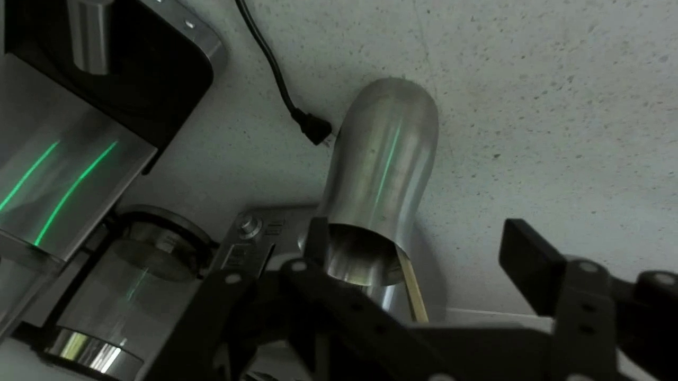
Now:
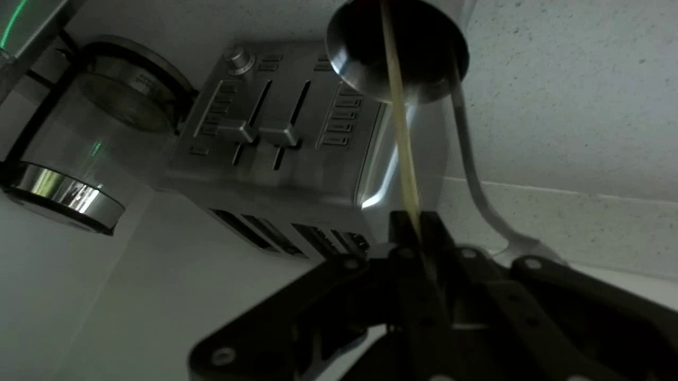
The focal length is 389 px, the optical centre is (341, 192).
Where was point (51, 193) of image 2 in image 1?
[77, 356]
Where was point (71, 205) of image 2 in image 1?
[93, 366]
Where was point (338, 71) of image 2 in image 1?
hidden
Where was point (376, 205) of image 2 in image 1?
hidden
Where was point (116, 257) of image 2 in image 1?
out of view
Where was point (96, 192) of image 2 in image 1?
[118, 351]
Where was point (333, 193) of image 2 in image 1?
hidden
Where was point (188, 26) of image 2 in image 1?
[207, 196]
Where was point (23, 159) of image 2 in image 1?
[58, 323]
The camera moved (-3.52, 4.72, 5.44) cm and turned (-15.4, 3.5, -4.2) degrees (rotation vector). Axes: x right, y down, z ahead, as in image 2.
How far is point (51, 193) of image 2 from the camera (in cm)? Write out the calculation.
Same point in image 1: (77, 356)
Lens distortion: small
With the camera's turn undone = (77, 356) rotated by (15.4, -3.5, 4.2) degrees = (53, 228)
Disparity in y = 228 − 193 = 35 px
Pixels from centre = 228 − 192 = 36 px
Depth = (focal length × move down − pixels from centre × move ahead) ÷ disparity = (389 × 4.72 − 36 × 5.44) ÷ 35 = (1836.08 − 195.84) ÷ 35 = 1640.24 ÷ 35 = 46.9 cm
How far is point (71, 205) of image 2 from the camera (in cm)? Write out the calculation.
Same point in image 1: (93, 366)
Lens distortion: small
With the camera's turn undone = (93, 366) rotated by (15.4, -3.5, 4.2) degrees = (70, 238)
Disparity in y = 238 − 205 = 33 px
Pixels from centre = 238 − 192 = 46 px
Depth = (focal length × move down − pixels from centre × move ahead) ÷ disparity = (389 × 4.72 − 46 × 5.44) ÷ 33 = (1836.08 − 250.24) ÷ 33 = 1585.84 ÷ 33 = 48.1 cm
